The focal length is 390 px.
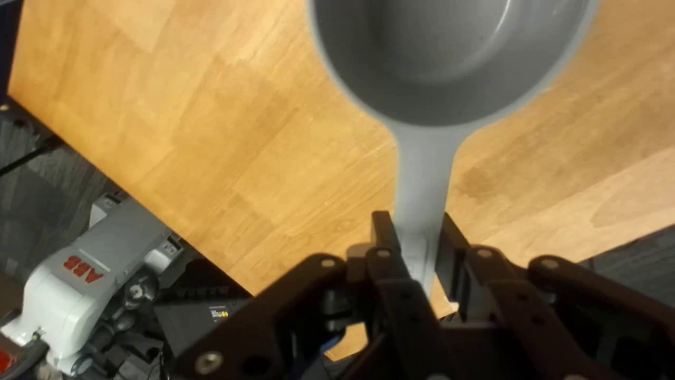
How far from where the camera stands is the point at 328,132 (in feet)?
1.280

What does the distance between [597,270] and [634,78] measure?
114.9 cm

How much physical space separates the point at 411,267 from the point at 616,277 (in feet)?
4.454

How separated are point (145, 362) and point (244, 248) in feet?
8.884

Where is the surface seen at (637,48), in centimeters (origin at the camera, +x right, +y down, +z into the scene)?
(21.0, -10.1, 27.3)

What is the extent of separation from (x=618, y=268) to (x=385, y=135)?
118.5 centimetres

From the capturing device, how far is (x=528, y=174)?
0.348 meters

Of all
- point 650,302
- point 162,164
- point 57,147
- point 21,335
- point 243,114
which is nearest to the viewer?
point 650,302

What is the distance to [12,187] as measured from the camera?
211.9 centimetres

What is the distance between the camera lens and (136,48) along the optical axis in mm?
409

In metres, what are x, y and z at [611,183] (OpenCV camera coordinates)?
(0.232, -0.007, 0.330)

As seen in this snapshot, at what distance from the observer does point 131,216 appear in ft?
5.293

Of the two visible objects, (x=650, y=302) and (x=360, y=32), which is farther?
(x=360, y=32)

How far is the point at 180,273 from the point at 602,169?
1815 mm

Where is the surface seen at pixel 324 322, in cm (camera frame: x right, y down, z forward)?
(-0.5, 4.1, 12.1)

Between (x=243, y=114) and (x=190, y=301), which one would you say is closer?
(x=243, y=114)

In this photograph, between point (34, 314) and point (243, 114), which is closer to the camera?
point (243, 114)

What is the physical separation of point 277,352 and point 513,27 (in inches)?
5.22

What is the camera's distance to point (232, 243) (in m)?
0.538

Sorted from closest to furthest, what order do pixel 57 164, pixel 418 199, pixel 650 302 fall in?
pixel 650 302 → pixel 418 199 → pixel 57 164

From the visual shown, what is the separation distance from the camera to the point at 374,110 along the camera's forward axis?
0.127 metres

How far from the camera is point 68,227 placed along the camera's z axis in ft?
7.120

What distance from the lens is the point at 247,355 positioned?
0.084 metres
